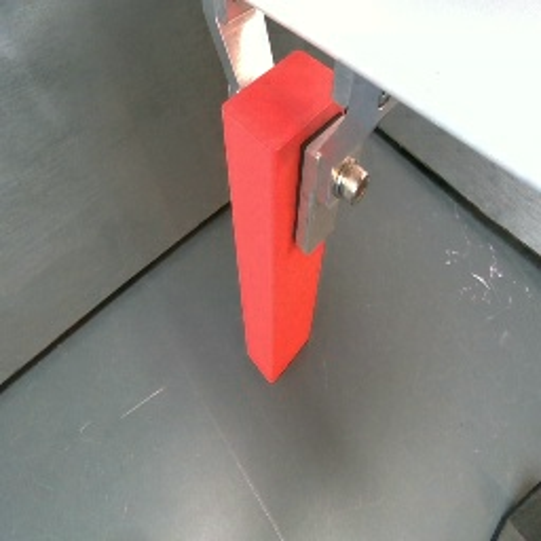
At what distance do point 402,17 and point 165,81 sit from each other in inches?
8.84

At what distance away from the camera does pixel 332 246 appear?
276 millimetres

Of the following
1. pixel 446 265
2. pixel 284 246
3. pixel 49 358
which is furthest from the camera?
pixel 446 265

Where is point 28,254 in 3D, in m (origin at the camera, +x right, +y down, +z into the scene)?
(-0.159, -0.009, 0.221)

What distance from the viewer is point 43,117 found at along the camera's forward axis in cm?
21.8

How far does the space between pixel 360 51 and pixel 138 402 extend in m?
0.210

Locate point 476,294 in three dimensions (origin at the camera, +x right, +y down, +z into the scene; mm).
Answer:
(165, 13, 254)

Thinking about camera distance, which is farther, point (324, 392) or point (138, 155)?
point (138, 155)

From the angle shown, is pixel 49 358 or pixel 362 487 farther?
pixel 49 358

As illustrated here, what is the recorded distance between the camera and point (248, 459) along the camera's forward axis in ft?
0.676

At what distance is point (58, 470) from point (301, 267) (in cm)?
17.9

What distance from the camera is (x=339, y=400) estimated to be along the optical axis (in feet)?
0.725

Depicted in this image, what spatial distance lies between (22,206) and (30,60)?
0.071 m

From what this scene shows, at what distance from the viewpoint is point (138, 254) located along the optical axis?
255mm

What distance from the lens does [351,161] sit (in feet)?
0.379

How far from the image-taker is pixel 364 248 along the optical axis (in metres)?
0.275

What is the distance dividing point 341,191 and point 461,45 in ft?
0.190

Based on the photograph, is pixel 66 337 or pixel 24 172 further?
pixel 66 337

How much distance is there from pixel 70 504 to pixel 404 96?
23.4cm

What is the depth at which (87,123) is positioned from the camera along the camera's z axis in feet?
0.756

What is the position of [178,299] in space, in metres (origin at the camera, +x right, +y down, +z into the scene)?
(-0.066, 0.015, 0.256)

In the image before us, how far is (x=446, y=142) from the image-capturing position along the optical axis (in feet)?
0.964

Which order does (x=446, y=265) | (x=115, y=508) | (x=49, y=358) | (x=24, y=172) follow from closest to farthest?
(x=115, y=508) < (x=24, y=172) < (x=49, y=358) < (x=446, y=265)
